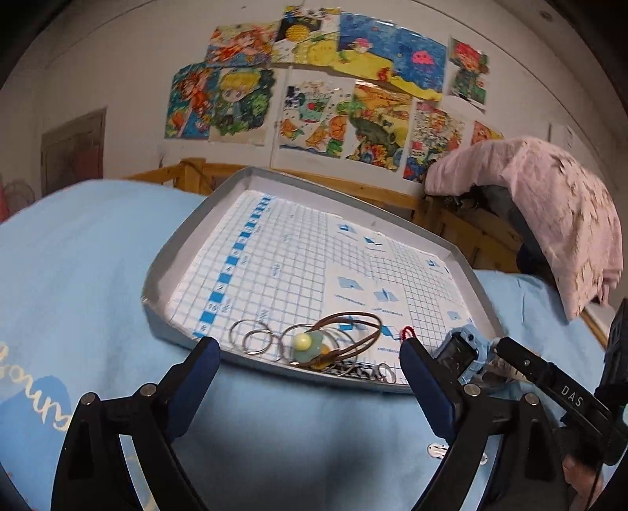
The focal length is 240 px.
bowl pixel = Not in this picture.
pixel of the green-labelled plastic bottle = Can't see any green-labelled plastic bottle.
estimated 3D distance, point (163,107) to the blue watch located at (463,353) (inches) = 51.5
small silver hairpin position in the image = (437,451)
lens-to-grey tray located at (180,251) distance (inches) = 6.7
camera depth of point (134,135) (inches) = 32.1
